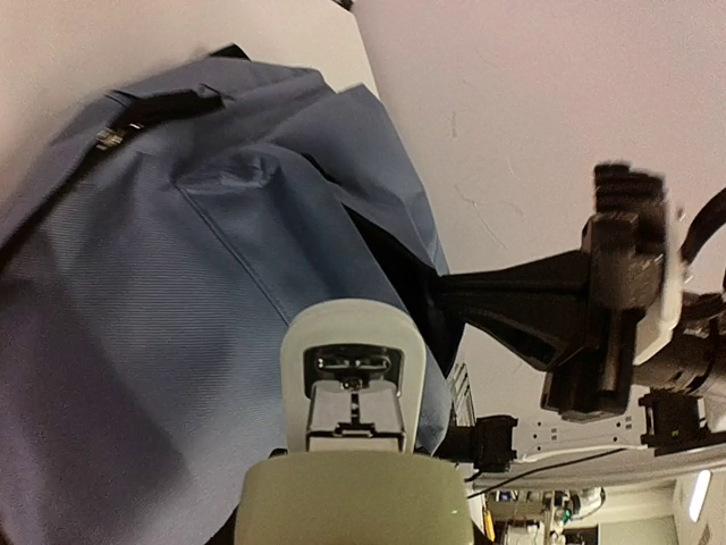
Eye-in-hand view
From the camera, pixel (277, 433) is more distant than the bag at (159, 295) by 2.3 centimeters.
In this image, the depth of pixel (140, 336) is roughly 14.1 centimeters.
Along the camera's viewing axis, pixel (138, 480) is 12.2 centimeters out.
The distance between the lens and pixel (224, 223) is 17.3 centimeters.
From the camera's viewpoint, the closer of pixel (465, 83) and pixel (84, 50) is pixel (84, 50).
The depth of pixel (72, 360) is 12.5 centimeters.
